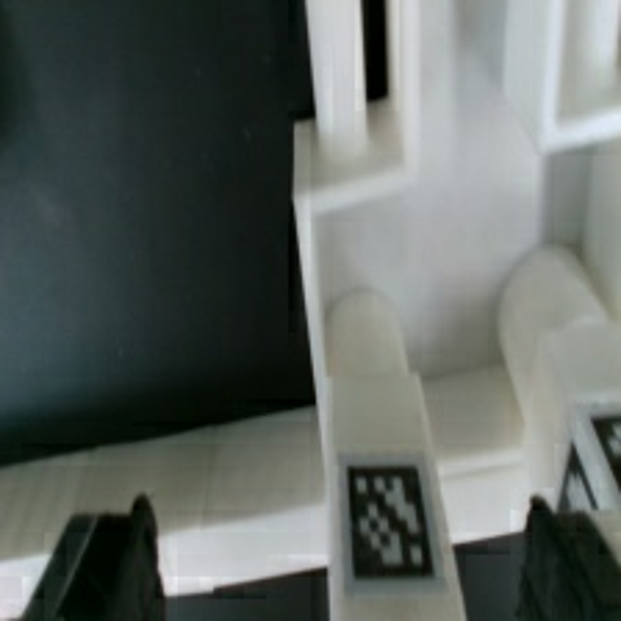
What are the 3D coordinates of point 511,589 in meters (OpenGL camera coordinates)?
(0.102, -0.083, -0.228)

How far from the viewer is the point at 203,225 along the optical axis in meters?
0.155

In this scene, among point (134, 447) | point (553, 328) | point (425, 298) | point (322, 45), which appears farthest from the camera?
point (134, 447)

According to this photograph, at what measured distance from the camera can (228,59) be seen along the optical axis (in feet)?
0.449

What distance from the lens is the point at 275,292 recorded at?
0.541 ft

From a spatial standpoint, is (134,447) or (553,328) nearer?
(553,328)

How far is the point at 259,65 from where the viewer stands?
0.138m

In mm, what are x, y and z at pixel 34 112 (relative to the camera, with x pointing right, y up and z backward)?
(-90, 35, -141)

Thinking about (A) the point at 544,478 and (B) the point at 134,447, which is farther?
(B) the point at 134,447

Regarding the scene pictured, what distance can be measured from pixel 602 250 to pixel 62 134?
0.586 feet

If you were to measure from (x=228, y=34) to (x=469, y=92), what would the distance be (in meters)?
0.076

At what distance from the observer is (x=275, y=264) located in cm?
16.1

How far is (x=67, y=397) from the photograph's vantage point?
0.588 feet

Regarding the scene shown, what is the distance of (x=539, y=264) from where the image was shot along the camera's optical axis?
6.06 inches

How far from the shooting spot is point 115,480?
0.180 metres

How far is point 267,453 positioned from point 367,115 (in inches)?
3.33

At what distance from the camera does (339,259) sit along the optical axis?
0.158 meters

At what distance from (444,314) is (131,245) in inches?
4.57

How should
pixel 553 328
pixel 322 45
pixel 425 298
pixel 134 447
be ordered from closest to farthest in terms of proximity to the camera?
pixel 322 45, pixel 553 328, pixel 425 298, pixel 134 447

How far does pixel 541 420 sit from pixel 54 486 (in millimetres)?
186

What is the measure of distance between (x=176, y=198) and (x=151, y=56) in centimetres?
2.7

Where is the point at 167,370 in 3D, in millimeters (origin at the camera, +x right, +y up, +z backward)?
(-59, -15, -176)

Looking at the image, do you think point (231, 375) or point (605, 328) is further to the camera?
point (231, 375)
